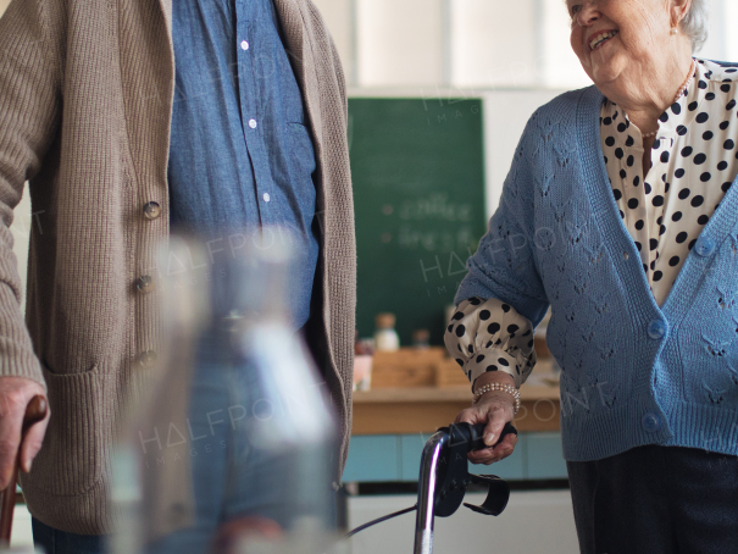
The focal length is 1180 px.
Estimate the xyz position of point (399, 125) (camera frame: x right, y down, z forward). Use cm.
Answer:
(14, -68, 527)

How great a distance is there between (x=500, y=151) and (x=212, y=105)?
375cm

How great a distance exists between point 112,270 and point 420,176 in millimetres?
3881

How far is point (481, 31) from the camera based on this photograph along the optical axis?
5.63 metres

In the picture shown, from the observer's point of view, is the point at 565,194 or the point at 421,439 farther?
the point at 421,439

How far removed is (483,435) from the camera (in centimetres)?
156

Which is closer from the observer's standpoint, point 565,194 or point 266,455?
point 266,455

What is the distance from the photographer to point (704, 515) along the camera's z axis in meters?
1.55

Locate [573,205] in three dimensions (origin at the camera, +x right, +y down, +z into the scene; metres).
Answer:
(0.30, -0.10, 1.70)

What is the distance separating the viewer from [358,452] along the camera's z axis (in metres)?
2.88

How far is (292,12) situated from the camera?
5.50ft

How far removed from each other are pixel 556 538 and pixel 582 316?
1.38 meters

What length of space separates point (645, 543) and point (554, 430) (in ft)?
4.53

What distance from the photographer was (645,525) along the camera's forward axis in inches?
61.8

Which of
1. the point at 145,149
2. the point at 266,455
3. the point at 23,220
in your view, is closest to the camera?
the point at 266,455

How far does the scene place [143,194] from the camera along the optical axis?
147 cm

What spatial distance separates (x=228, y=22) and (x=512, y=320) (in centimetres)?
60

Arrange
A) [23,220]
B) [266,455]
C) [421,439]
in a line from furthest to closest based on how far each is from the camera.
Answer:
[23,220], [421,439], [266,455]

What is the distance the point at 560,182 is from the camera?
5.69 ft

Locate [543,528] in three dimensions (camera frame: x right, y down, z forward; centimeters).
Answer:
(42, 61, 291)

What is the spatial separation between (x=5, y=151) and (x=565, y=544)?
6.35 ft

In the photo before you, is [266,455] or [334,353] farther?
[334,353]

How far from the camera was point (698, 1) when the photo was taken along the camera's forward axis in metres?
1.78
